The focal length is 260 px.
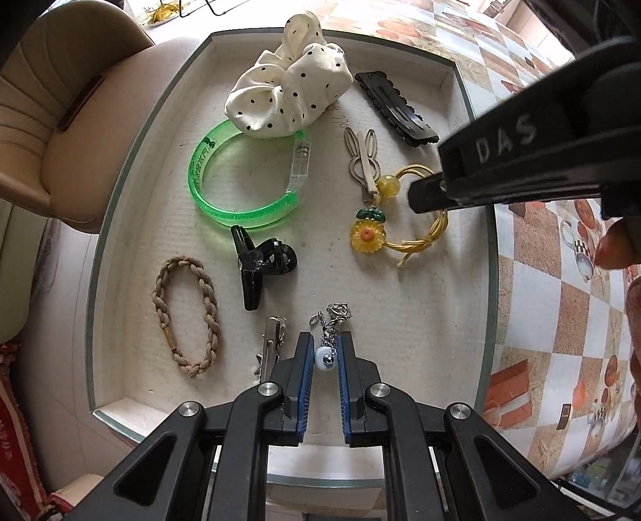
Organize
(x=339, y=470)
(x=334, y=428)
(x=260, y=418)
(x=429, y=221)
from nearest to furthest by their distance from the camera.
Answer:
1. (x=260, y=418)
2. (x=339, y=470)
3. (x=334, y=428)
4. (x=429, y=221)

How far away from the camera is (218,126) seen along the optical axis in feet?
0.451

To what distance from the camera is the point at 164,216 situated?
0.457 feet

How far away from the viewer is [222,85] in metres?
0.163

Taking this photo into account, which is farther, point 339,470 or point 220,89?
point 220,89

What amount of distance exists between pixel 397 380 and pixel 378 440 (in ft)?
0.230

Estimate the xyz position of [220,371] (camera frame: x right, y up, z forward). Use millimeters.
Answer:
(-55, -59, 123)

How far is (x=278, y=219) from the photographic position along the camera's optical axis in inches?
5.47

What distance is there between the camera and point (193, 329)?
0.416 feet

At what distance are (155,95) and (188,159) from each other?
0.329ft

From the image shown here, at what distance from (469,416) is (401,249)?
95mm

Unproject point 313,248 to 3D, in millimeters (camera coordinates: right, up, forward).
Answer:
(-4, 6, 139)

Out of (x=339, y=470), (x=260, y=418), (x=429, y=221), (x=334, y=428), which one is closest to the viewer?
(x=260, y=418)

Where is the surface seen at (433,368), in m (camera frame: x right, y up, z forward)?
(0.066, -0.062, 0.130)

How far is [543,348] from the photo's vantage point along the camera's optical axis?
13.8cm

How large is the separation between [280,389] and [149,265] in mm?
114

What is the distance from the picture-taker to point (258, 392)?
7.6 centimetres

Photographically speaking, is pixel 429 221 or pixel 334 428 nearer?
pixel 334 428

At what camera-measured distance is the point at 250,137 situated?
5.97 inches

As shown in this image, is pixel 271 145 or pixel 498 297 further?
pixel 271 145

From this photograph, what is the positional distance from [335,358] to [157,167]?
0.164m

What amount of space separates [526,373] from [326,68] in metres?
0.241

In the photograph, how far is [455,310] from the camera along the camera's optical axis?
0.452 feet
